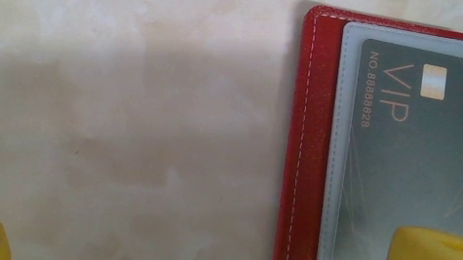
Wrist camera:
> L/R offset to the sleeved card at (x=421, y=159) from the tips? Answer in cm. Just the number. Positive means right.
7.2
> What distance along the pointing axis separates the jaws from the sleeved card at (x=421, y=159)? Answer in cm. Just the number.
3.4
